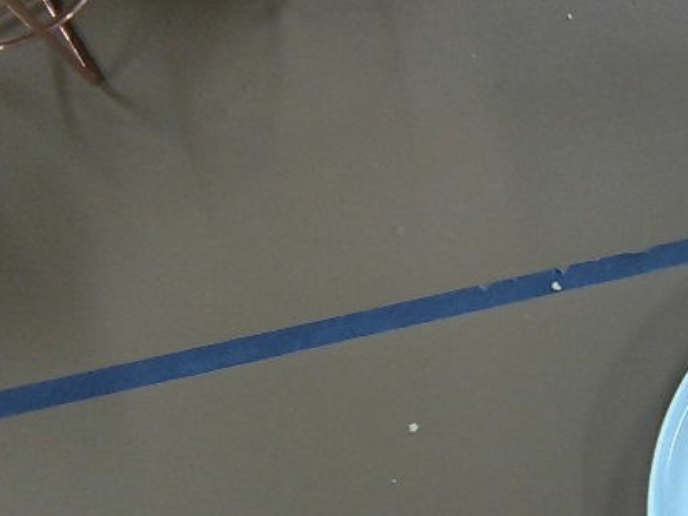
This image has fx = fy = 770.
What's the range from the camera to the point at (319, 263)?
300 millimetres
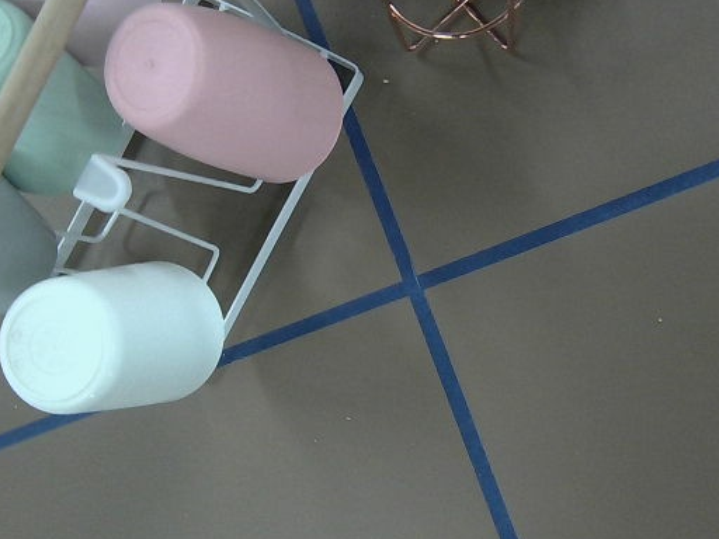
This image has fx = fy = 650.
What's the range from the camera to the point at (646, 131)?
374 millimetres
